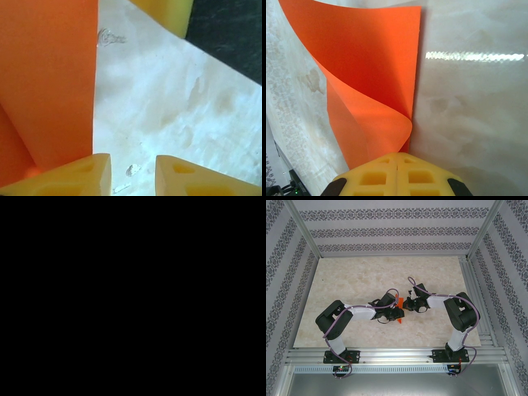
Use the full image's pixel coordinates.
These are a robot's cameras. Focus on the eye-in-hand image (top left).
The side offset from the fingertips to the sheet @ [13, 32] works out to 3.2 centimeters to the left.
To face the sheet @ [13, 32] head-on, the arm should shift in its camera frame up.
